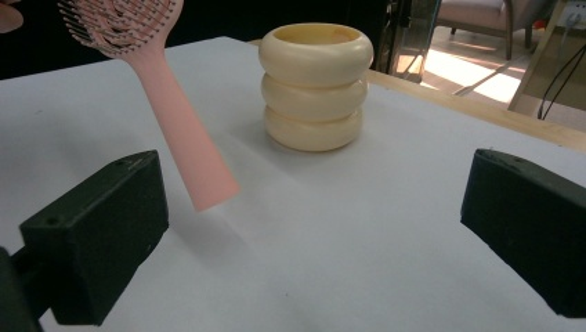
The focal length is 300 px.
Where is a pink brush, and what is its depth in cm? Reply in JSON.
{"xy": [123, 26], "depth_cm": 17.6}
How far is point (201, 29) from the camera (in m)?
0.91
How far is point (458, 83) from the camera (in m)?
2.26
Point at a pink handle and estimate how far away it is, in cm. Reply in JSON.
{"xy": [208, 179], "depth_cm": 18.0}
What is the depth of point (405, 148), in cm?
29.8
